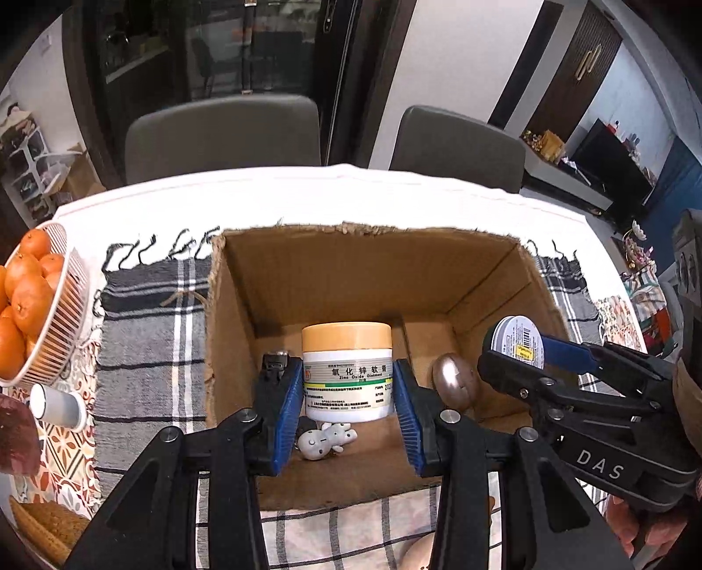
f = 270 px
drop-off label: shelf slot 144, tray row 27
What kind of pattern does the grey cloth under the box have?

It has a plaid pattern of dark and white stripes.

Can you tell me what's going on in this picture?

A gripper holds a small jar over an open cardboard box on a dining table, with a second gripper at the right and a basket of oranges at the left.

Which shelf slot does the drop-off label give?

The label gives shelf slot 144.

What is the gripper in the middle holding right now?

It is holding a white jar with an orange lid between its blue-padded jaws.

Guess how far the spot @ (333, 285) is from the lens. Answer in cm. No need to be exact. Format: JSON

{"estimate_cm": 21}

